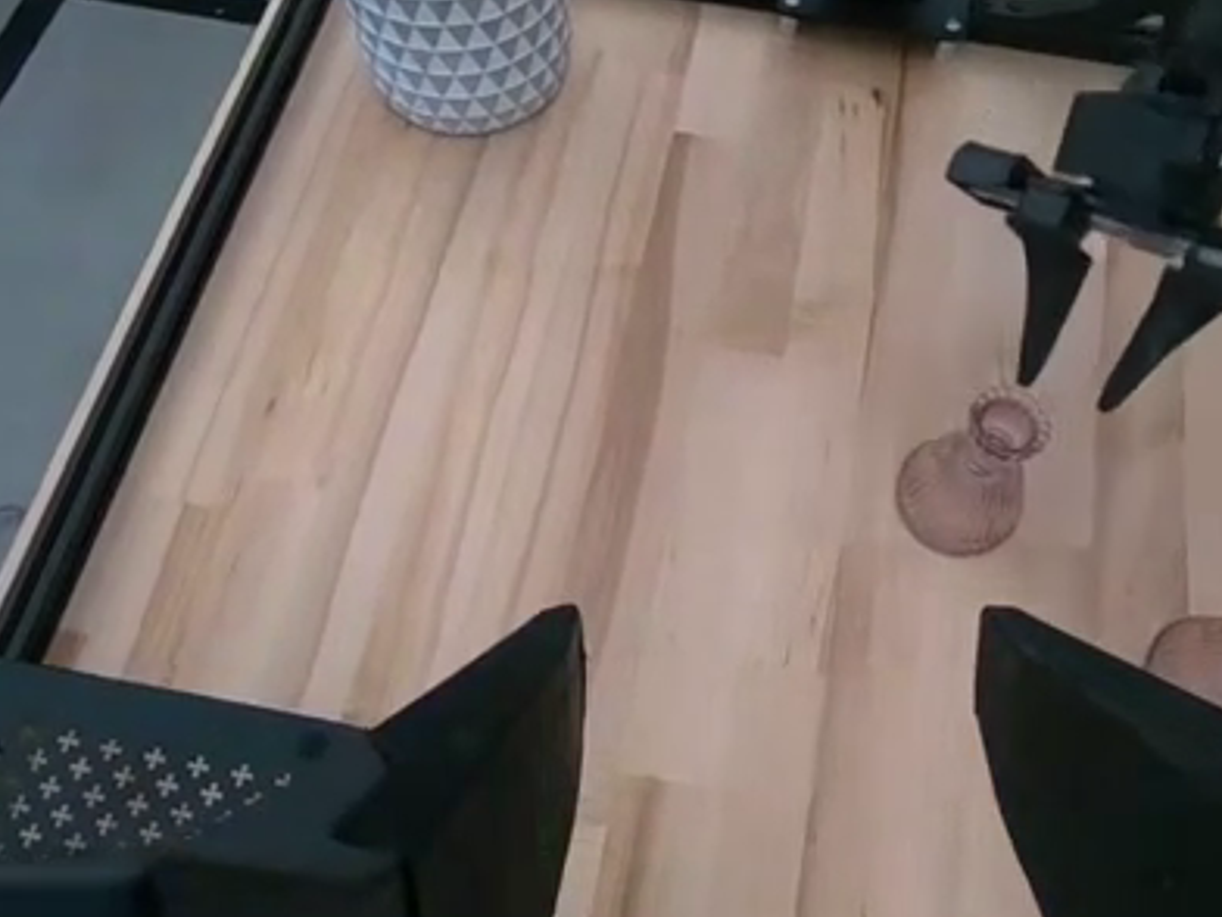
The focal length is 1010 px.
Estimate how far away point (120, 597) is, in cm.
51.2
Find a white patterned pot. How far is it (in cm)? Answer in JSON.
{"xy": [462, 23], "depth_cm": 55.7}
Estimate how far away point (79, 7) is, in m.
1.80
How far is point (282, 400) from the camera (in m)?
0.56
